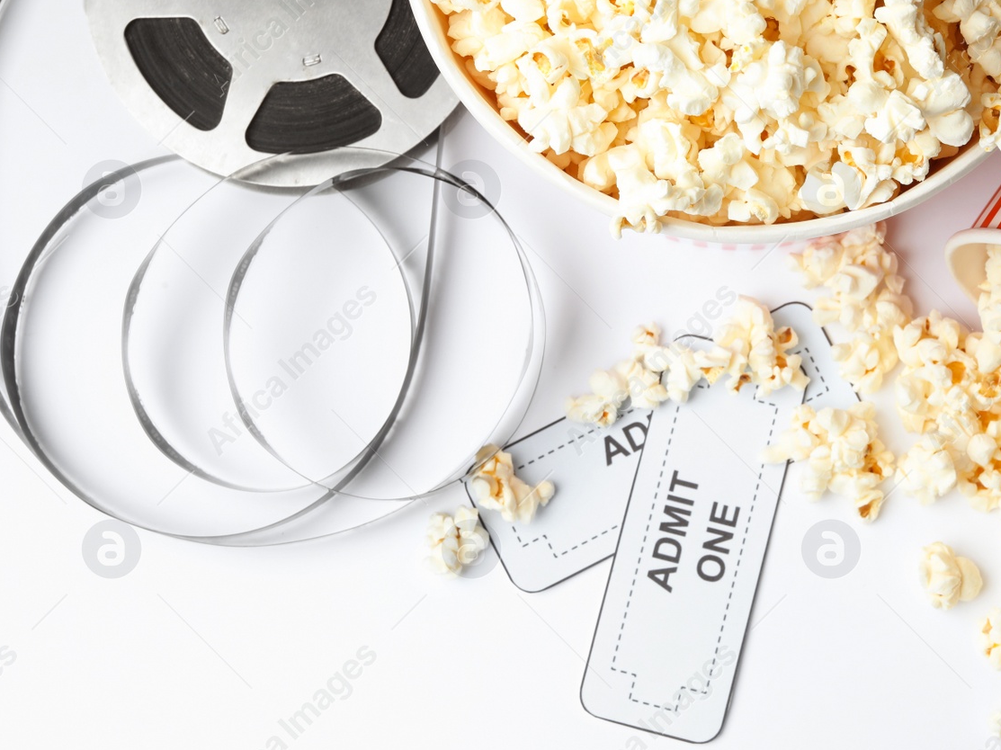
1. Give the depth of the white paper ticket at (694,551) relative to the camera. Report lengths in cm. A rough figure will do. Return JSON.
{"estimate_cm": 50}
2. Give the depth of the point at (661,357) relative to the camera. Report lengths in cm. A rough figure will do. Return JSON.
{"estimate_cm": 50}
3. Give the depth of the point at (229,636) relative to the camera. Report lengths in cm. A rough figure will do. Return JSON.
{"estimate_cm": 50}
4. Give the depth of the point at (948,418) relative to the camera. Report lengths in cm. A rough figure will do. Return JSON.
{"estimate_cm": 49}
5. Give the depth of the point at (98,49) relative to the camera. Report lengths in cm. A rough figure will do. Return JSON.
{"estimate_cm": 50}
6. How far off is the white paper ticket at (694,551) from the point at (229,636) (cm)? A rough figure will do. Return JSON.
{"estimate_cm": 16}
